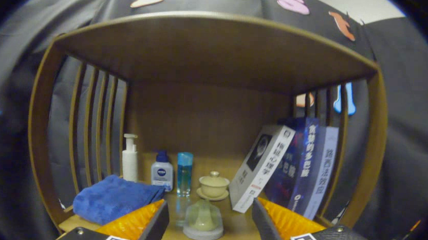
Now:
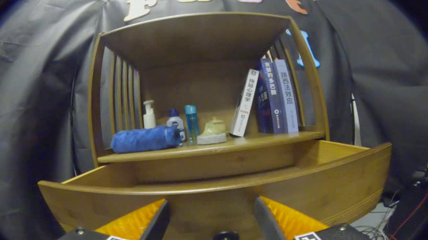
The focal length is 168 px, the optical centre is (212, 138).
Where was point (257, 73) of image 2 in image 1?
[291, 134]
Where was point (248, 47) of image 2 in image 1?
[285, 81]
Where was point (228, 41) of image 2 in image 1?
[265, 71]
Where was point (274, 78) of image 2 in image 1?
[314, 154]
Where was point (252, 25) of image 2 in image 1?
[316, 61]
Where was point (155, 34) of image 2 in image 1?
[144, 42]
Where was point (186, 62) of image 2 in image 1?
[194, 82]
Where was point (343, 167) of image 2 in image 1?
out of view
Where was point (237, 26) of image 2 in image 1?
[291, 56]
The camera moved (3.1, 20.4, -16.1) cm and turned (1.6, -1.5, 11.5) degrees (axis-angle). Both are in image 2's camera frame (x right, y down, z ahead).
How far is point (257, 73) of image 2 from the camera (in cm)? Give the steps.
In image 1: (291, 134)
Lens distortion: too large to triangulate
Estimated depth ~ 49.5 cm
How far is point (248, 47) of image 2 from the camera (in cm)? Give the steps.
In image 1: (285, 81)
Lens distortion: too large to triangulate
Estimated depth ~ 53.3 cm
